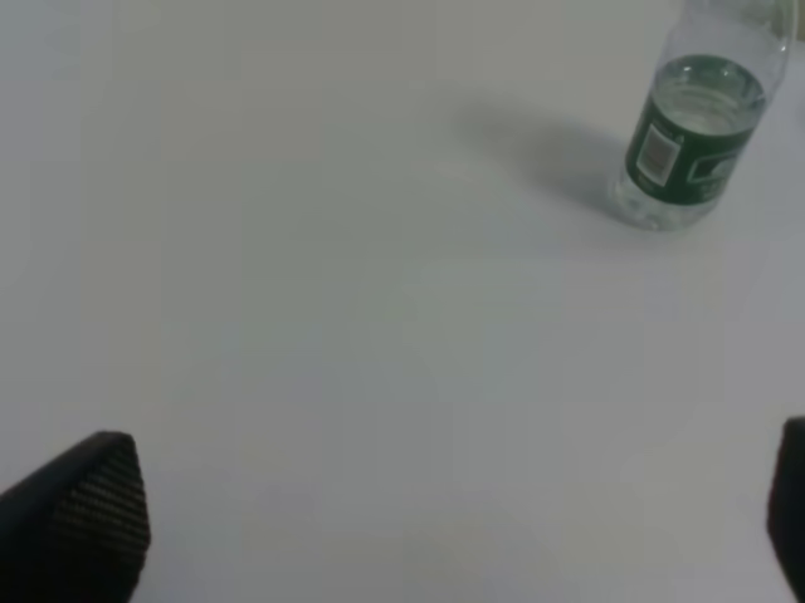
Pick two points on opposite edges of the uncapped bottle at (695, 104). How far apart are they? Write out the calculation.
True size ≈ 5.2 cm
Endpoints: (649, 87), (756, 127)
Size in pixels = √((756 − 649)² + (127 − 87)²) = 114 px
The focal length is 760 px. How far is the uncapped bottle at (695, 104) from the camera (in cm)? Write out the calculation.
Depth = focal length × true size ÷ size in pixels = 760 × 5.2 ÷ 114 = 34.7 cm
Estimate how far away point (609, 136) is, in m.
0.472
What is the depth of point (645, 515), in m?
0.320
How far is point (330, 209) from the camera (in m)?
0.431
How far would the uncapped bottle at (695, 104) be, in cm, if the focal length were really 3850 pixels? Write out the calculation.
Depth = focal length × true size ÷ size in pixels = 3850 × 5.2 ÷ 114 = 175.6 cm
